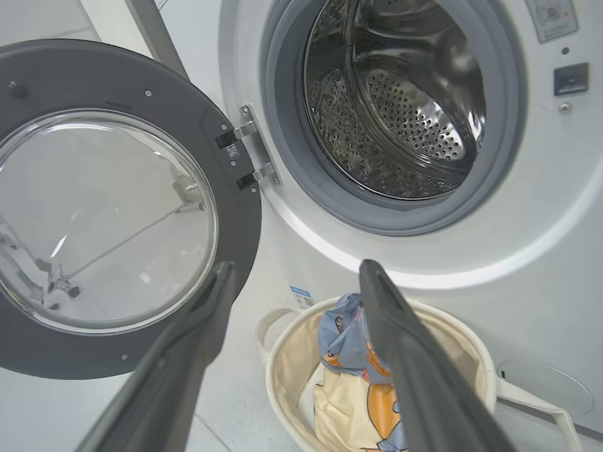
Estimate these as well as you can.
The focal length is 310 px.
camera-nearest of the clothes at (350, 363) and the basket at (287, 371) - the clothes
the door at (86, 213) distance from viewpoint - 38.9 cm
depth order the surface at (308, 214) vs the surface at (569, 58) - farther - the surface at (308, 214)
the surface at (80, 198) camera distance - 38.2 cm
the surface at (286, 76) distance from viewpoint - 43.9 cm
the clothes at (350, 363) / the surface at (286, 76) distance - 40.5 cm
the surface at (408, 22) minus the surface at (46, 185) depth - 21.8 cm
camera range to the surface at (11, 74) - 31.7 cm
